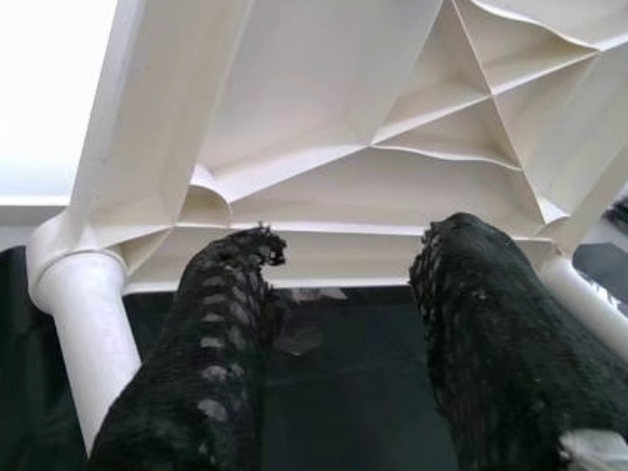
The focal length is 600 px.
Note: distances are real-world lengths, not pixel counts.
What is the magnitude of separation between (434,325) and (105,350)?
23.0cm

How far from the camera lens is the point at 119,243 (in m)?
0.314

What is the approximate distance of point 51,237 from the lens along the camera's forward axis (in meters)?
0.304

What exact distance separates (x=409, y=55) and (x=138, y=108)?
14.2 centimetres

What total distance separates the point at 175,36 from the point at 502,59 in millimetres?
194

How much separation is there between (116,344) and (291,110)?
14.6 cm

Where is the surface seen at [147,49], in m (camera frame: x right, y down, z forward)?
(-0.074, -0.082, 0.257)

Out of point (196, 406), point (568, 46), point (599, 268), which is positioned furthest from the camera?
point (599, 268)

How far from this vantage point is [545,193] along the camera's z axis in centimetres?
48.4

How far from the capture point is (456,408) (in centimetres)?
7.6

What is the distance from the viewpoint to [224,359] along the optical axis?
6.6cm

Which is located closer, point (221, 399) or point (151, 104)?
point (221, 399)

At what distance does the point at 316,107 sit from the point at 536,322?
0.844 ft

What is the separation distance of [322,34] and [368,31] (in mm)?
25

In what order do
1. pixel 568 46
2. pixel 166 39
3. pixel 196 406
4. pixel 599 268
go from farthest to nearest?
pixel 599 268 > pixel 568 46 > pixel 166 39 > pixel 196 406

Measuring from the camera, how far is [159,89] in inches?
10.59

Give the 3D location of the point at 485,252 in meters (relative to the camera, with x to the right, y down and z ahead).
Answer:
(0.023, 0.002, 0.082)

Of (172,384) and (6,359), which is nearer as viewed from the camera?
(172,384)

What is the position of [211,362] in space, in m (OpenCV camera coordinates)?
(-0.011, 0.014, 0.065)

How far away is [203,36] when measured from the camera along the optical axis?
256 mm

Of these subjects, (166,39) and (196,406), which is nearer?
(196,406)

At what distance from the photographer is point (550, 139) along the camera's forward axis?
1.417 ft

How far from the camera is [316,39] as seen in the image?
0.284 metres
